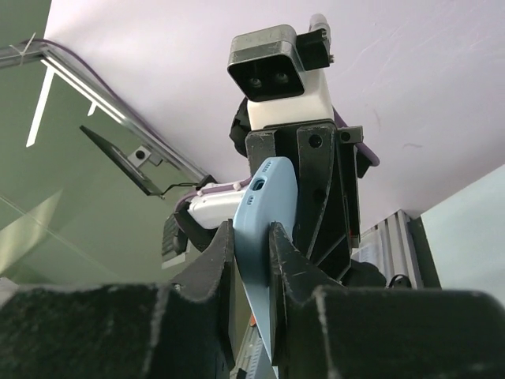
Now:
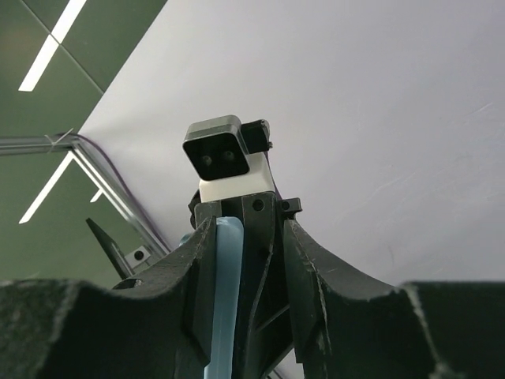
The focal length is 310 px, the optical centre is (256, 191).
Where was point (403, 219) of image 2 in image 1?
[388, 83]
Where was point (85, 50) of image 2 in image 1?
out of view
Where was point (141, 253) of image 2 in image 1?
[142, 152]
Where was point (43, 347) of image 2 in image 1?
on the gripper
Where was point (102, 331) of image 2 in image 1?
on the gripper
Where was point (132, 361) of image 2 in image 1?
on the gripper
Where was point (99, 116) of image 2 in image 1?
[60, 13]
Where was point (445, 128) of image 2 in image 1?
out of view
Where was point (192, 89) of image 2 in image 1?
out of view
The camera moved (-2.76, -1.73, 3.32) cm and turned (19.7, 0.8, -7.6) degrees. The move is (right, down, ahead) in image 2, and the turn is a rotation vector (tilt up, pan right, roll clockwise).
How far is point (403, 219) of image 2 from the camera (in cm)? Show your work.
Same point in image 1: (388, 83)
Lens distortion: small
Without the rotation = (388, 83) rotated by (-19.7, -0.8, 7.6) degrees = (382, 211)
Shift in x = 382 - 403 = -21 px
Pixels from centre = 382 - 256 = 126 px
Depth = (focal length * move right - pixels from centre * move ahead) / shift = (310 * (-2.76) - 126 * 3.32) / (-21) = (-855.6 - 418.32) / (-21) = -1273.92 / (-21) = 60.7 cm
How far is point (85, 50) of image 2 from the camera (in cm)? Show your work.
Same point in image 1: out of view, so can't triangulate
Estimated depth: about 102.6 cm
